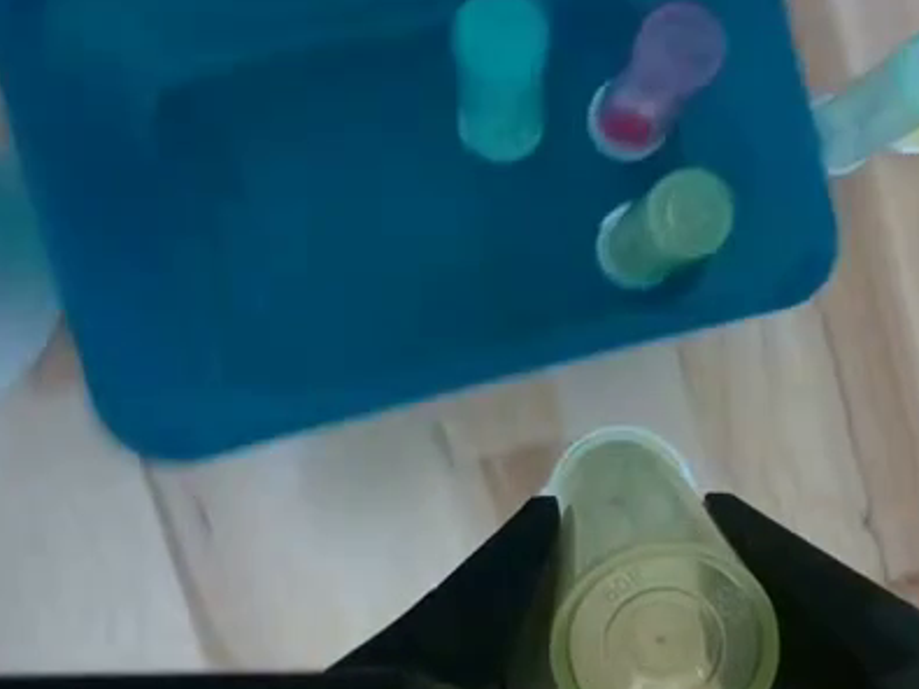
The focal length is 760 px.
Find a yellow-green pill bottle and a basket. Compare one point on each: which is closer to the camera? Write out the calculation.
Yellow-green pill bottle: at (643, 585), depth ≈ 7.6 cm
Basket: at (243, 231), depth ≈ 23.2 cm
Compare the depths: 7.6 < 23.2
Closer to the camera: yellow-green pill bottle
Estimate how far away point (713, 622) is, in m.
0.077
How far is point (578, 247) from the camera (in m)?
0.246
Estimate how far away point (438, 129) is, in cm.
23.9
